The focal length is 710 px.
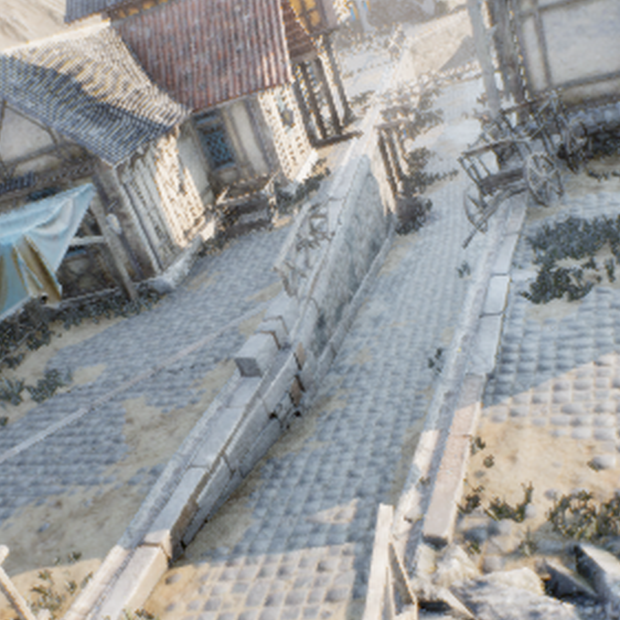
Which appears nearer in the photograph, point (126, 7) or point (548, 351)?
point (548, 351)

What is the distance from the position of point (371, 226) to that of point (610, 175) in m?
8.33

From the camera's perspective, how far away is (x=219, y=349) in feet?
44.5

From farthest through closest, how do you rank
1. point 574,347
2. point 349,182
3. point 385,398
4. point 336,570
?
1. point 349,182
2. point 385,398
3. point 574,347
4. point 336,570

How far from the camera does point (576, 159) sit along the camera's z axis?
15.5 m

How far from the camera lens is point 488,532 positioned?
24.5ft

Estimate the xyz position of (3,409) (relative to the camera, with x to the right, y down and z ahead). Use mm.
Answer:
(-6294, 2029, 14363)

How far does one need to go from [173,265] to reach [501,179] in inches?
325

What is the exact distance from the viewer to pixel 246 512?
9.69 meters

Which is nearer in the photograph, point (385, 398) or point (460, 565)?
point (460, 565)

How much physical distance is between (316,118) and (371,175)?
3.89 meters

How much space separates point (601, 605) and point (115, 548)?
5.83 metres

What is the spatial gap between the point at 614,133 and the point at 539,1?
3.43 m

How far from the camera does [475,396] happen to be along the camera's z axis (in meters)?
9.37

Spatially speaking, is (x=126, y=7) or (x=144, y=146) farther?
(x=126, y=7)

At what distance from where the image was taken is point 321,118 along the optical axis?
26.2 metres

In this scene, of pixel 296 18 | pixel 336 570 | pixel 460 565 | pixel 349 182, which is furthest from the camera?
pixel 296 18

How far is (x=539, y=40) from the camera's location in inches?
630

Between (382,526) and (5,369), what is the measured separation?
12800mm

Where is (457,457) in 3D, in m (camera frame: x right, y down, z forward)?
(1.74, 1.74, 8.41)

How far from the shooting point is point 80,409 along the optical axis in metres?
13.2

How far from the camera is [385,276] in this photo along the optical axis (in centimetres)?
2031

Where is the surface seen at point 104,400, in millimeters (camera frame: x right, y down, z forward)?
(-3853, 1689, 13168)
